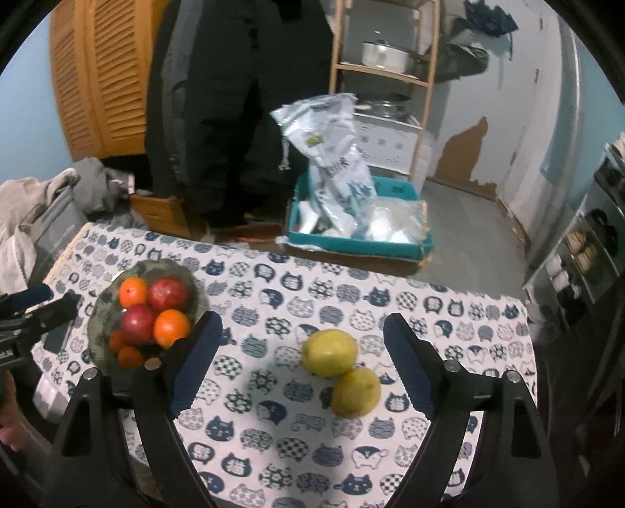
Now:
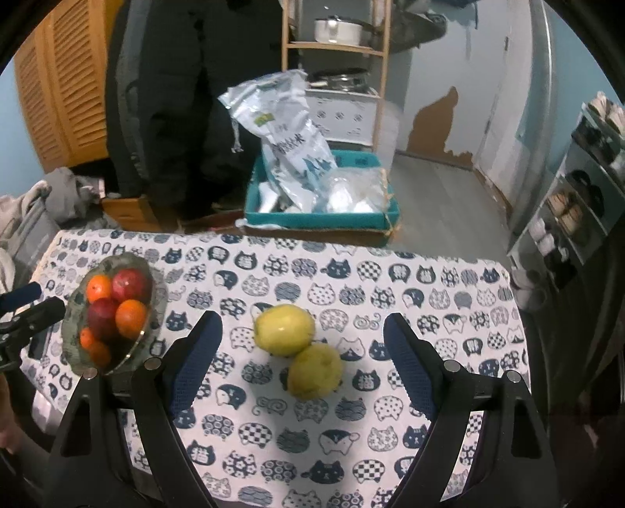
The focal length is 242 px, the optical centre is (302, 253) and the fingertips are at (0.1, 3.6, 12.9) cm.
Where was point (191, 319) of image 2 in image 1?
[236, 335]
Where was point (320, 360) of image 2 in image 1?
[364, 383]
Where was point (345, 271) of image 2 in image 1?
[385, 300]
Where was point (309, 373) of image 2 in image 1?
[354, 395]
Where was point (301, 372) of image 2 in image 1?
[344, 393]
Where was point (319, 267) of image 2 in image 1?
[362, 294]
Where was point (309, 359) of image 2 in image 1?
[354, 382]
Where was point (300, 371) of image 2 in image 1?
[343, 392]
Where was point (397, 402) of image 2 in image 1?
[422, 423]
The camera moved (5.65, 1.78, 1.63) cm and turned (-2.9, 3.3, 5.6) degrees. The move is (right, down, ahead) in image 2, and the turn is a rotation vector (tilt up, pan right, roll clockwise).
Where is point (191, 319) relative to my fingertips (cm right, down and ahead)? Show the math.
Same point in image 1: (236, 335)
Lens distortion: too large to triangulate
Estimated depth ~ 31.8 cm
Right of the camera ~ -16.1 cm
Down from the camera ~ 9.7 cm
Offset = (right, down, depth) - fingertips = (-16.1, 9.7, 31.8) - (0.1, 3.6, 12.9) = (-16.2, 6.1, 18.9) cm
Between the fingers? no
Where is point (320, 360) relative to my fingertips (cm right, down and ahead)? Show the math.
Same point in image 1: (364, 383)
Lens distortion: too large to triangulate
Estimated depth ~ 25.4 cm
Right of the camera ~ 2.0 cm
Down from the camera ~ 12.2 cm
Offset = (right, down, depth) - fingertips = (2.0, 12.2, 25.4) - (0.1, 3.6, 12.9) = (1.9, 8.6, 12.5) cm
Between the fingers? no
